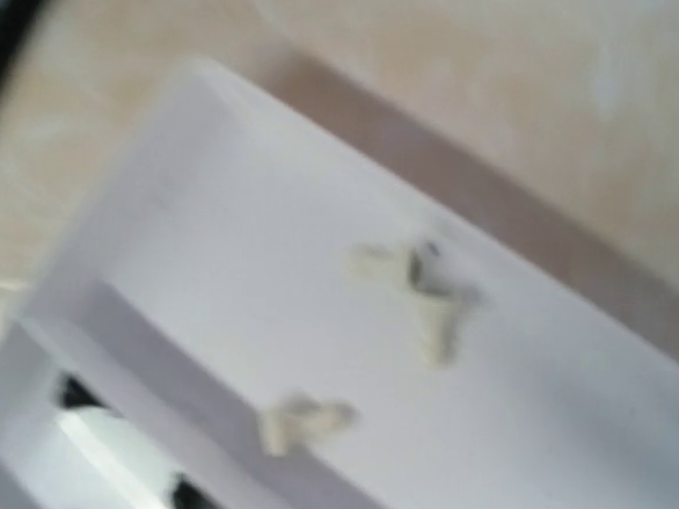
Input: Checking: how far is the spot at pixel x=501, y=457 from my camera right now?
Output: 6.8 in
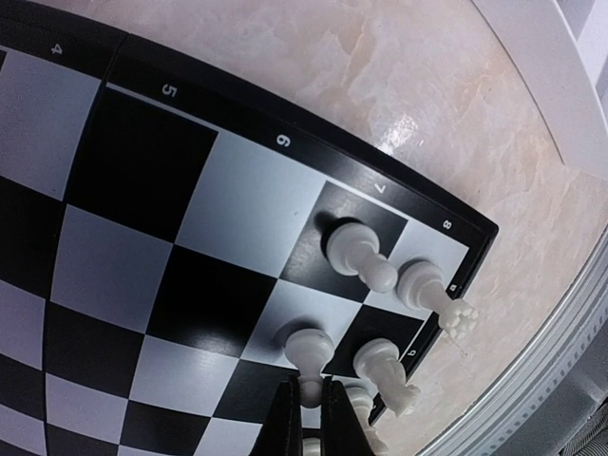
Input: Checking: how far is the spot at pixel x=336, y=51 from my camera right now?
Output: 3.7 in
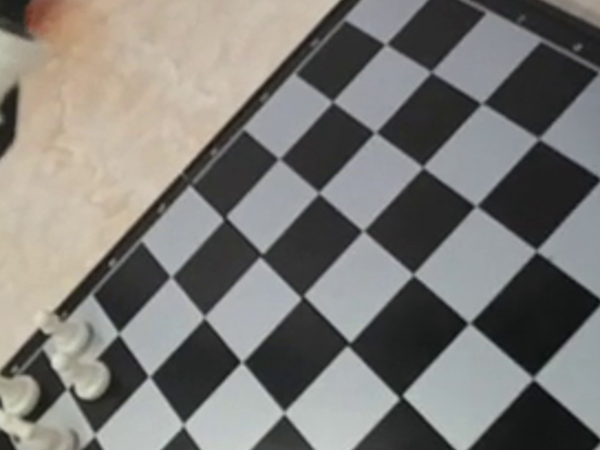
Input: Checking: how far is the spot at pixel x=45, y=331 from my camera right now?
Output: 17.7 in
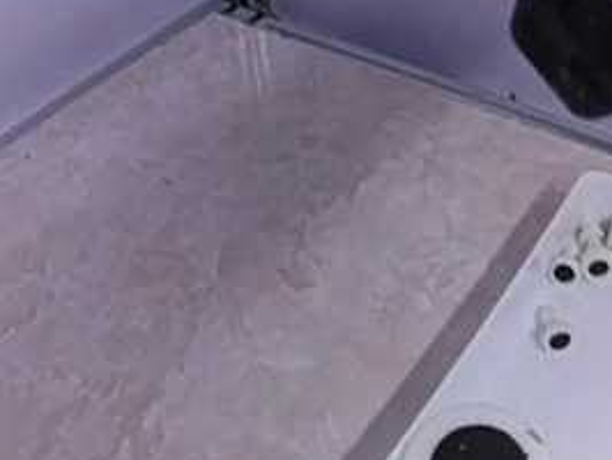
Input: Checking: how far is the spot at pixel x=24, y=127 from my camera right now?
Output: 22.1 in
